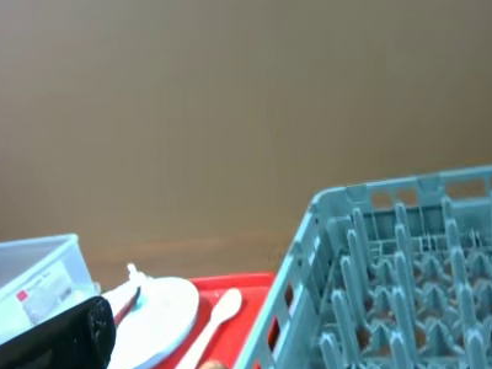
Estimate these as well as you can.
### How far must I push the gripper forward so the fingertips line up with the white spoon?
31.3 centimeters.

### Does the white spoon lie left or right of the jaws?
Left.

